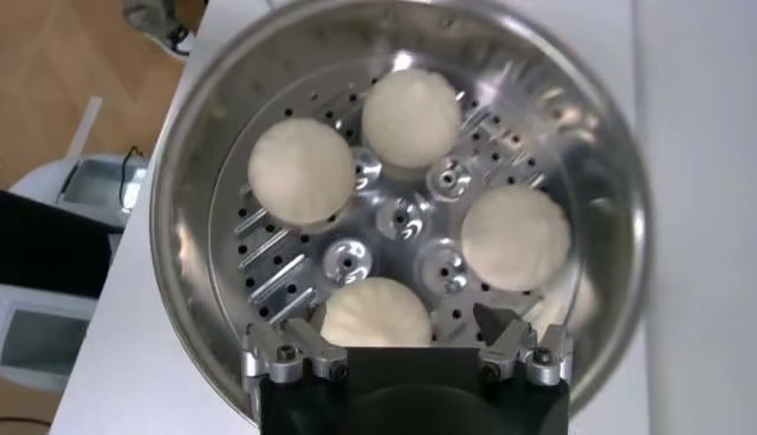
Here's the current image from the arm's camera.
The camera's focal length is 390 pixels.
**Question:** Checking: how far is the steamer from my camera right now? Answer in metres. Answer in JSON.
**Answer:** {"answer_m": 0.247}

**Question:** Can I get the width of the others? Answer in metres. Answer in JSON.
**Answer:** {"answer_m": 0.072}

